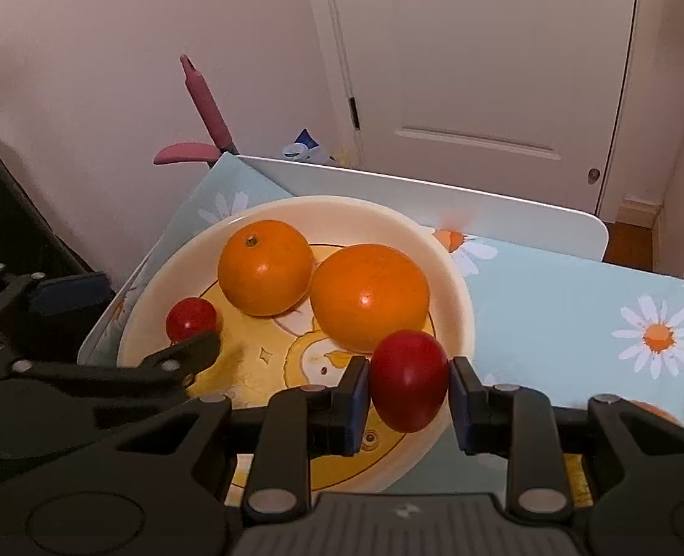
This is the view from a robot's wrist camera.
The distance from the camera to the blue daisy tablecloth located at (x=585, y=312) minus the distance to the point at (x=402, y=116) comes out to -1.048 meters.
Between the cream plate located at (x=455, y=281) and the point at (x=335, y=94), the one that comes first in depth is the cream plate located at (x=455, y=281).
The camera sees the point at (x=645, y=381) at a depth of 0.206 meters.
